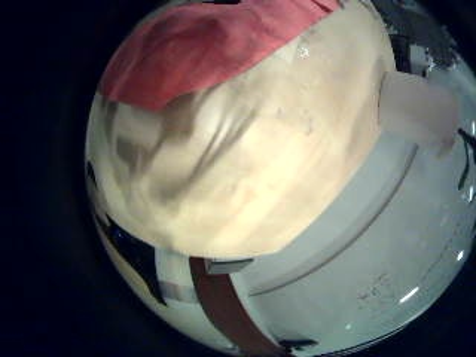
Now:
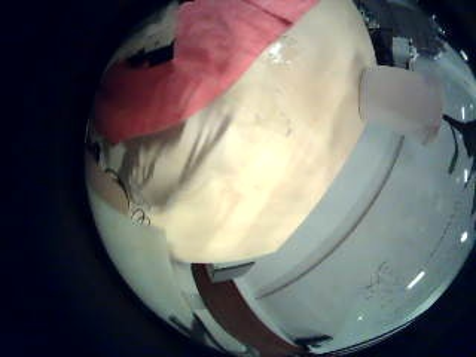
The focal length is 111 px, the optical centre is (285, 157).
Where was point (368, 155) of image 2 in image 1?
[380, 163]
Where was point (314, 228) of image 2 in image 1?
[318, 232]
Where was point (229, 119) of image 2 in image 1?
[250, 111]
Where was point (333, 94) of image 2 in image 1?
[355, 96]
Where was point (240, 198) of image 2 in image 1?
[251, 195]
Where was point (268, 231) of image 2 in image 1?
[274, 231]
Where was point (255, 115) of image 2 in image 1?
[277, 109]
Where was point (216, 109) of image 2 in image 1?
[237, 98]
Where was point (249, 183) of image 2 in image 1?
[262, 181]
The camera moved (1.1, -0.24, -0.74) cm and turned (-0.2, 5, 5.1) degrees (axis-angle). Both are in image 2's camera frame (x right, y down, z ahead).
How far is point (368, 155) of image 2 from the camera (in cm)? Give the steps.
Same point in image 1: (380, 163)
Lens distortion: too large to triangulate
Estimated depth: about 64.6 cm
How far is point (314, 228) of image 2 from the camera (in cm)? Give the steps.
Same point in image 1: (318, 232)
Lens distortion: too large to triangulate
Estimated depth: about 69.3 cm
